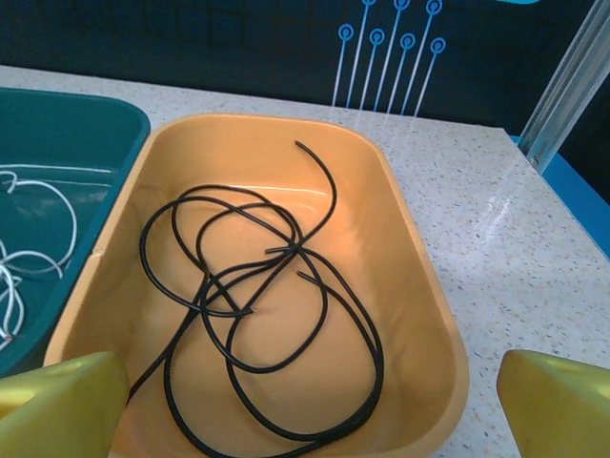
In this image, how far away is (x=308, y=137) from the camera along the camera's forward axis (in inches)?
11.67

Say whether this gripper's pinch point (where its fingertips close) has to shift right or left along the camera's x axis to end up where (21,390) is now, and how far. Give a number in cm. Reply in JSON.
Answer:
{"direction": "left", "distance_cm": 5.7}

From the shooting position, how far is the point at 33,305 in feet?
0.699

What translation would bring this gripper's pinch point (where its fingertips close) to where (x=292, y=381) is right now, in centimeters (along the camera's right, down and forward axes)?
(-0.9, 4.5, 10.8)

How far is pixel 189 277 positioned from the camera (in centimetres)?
24.3

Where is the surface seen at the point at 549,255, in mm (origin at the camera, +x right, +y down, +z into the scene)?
(204, 19, 311)

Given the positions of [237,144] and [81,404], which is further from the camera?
[237,144]

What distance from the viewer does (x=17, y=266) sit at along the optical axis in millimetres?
232

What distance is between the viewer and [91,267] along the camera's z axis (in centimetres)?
16.3

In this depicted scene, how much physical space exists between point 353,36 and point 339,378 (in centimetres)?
38.3

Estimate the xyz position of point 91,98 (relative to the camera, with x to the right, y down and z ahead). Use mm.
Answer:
(-161, -100, 276)

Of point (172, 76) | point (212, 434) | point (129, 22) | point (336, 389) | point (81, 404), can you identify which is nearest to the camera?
point (81, 404)

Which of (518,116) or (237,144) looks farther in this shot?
(518,116)

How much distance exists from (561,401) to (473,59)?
0.468 m

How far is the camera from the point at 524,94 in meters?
0.470

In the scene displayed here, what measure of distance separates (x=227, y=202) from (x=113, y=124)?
10.4 centimetres

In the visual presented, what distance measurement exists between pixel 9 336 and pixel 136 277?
65 mm

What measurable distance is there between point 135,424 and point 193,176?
18.2 centimetres

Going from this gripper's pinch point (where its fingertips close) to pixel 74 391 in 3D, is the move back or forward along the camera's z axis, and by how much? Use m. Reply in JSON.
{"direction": "back", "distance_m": 0.018}

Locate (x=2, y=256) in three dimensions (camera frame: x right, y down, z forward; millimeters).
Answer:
(-193, 15, 235)

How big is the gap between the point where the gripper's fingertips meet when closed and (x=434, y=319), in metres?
0.097

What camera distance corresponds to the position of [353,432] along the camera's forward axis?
0.601 ft

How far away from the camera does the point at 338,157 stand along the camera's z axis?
30.0 centimetres

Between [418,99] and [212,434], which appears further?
[418,99]

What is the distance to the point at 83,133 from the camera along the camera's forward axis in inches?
11.42

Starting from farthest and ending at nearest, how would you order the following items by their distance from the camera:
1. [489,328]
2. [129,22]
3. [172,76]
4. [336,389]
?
[172,76] → [129,22] → [489,328] → [336,389]

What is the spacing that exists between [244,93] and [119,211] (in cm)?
32.9
